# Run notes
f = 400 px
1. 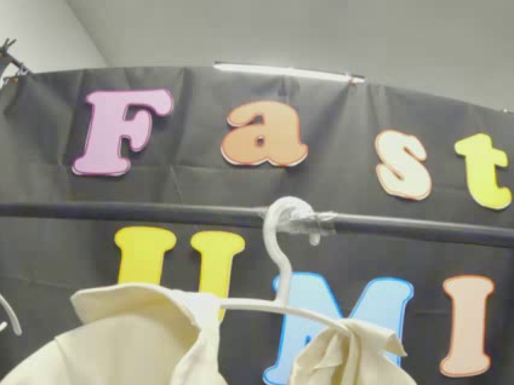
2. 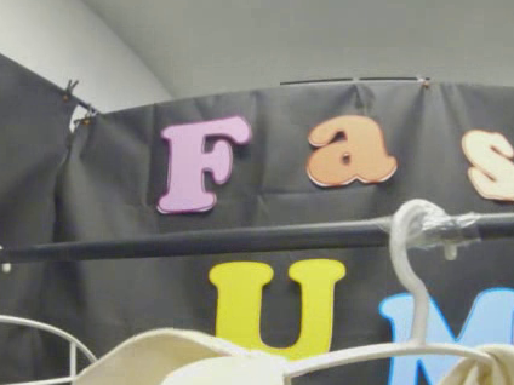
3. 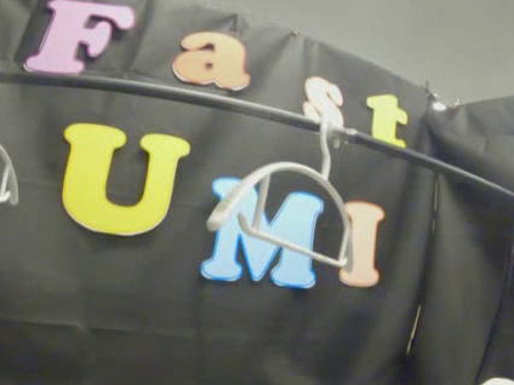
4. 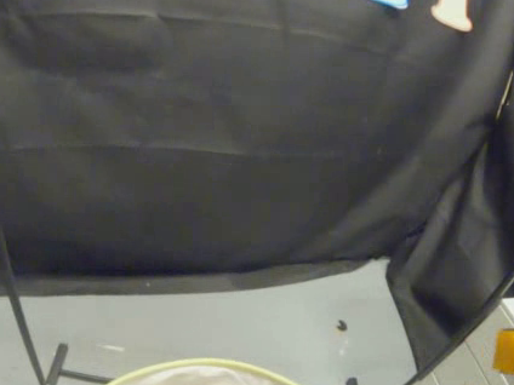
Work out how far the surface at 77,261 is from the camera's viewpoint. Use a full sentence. The range from the camera to the surface at 77,261 is 1178 millimeters.
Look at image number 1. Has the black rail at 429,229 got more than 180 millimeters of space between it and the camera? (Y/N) Y
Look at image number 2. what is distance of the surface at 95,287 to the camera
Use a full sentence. The distance between the lens and the surface at 95,287 is 832 millimeters.
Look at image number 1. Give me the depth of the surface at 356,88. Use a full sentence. The distance from the camera to the surface at 356,88 comes out to 1251 millimeters.
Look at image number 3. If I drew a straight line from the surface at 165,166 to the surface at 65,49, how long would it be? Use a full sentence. The distance from the surface at 165,166 to the surface at 65,49 is 532 millimeters.
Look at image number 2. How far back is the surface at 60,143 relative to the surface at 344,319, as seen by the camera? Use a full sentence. The depth of the surface at 60,143 minus the depth of the surface at 344,319 comes out to 428 millimeters.
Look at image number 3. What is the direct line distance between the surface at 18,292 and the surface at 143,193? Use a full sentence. Between the surface at 18,292 and the surface at 143,193, the distance is 446 millimeters.
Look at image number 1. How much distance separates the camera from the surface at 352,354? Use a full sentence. The camera sees the surface at 352,354 at a depth of 359 millimeters.
